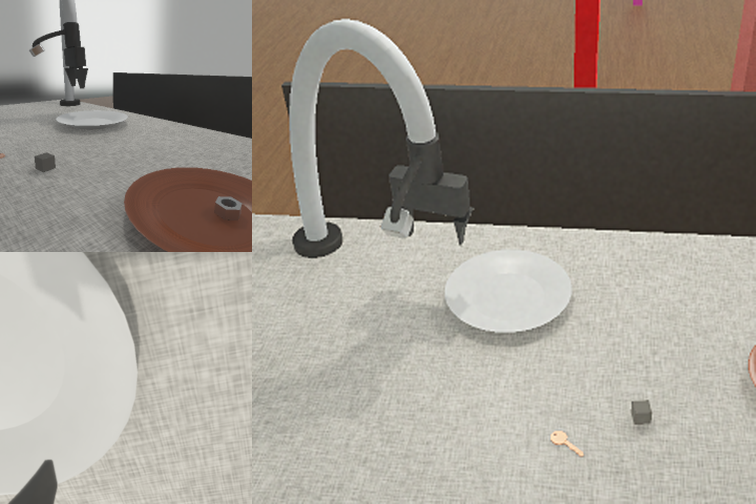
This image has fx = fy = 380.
Seen from the camera, the plate seen at (9, 344) lies at a depth of 9 inches.
In this image, the depth of the surface at (97, 429) is roughly 10 inches.
Relative to the camera, the surface at (50, 315) sits at a depth of 8 inches.
Seen from the camera, of the surface at (174, 443) and the surface at (119, 284) the further one is the surface at (174, 443).
Weighing the surface at (77, 344) against the surface at (240, 457) for camera distance, the nearer is the surface at (77, 344).
